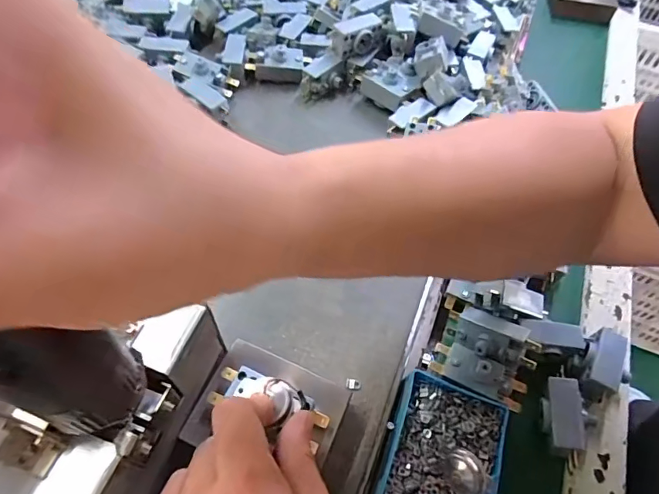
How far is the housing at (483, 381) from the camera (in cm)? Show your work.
Edges: (434, 346), (526, 392)
Real span: about 7.2 cm
Span in the image = sqrt((526 - 434)^2 + (392 - 346)^2) = 103 px
Focal length: about 450 px
Distance = focal length * real span / span in the image = 450 * 7.2 / 103 = 31.5 cm
